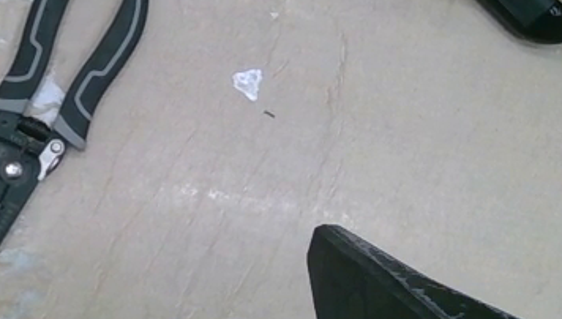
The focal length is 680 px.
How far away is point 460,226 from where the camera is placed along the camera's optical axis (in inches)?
16.25

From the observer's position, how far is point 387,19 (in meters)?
0.41

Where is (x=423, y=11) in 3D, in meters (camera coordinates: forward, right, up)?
(0.415, 0.080, 0.086)

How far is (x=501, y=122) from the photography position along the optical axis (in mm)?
426

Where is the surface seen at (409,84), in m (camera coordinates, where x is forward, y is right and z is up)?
(0.409, 0.071, 0.043)

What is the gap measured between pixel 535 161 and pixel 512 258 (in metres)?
0.06

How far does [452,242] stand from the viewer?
411 millimetres

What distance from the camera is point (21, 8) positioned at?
0.34m

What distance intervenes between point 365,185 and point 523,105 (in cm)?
11.0

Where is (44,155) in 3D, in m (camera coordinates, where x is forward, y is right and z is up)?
(0.331, -0.119, 0.002)

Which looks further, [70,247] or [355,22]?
[355,22]

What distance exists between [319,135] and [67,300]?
6.43 inches

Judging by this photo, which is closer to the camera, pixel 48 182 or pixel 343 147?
pixel 48 182

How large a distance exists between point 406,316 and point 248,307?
275mm

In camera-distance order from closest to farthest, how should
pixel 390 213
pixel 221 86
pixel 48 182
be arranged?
pixel 48 182 < pixel 221 86 < pixel 390 213

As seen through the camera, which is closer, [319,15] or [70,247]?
[70,247]

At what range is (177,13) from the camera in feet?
1.21

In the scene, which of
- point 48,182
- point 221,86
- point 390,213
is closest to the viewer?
point 48,182

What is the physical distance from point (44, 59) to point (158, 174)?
8.5 cm

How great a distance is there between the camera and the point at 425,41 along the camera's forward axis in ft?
1.36

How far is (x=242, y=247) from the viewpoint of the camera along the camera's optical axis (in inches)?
14.62

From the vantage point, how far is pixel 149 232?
35.6 cm

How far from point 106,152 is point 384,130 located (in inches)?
6.18
